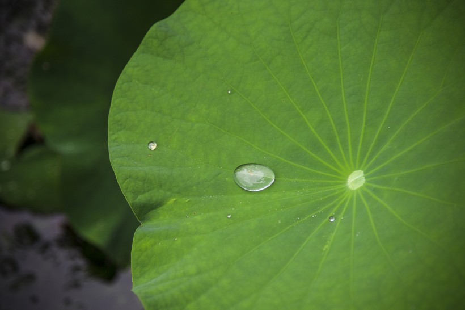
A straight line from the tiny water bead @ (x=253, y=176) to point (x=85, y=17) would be 22.8 centimeters long.
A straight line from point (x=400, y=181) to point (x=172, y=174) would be 14.9 centimeters long.
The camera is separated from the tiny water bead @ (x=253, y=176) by 33.2 centimeters.
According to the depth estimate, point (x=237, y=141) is 33.4 centimeters from the camera.
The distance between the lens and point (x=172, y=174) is 33.5 centimeters.
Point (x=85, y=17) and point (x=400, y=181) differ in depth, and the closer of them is point (x=400, y=181).
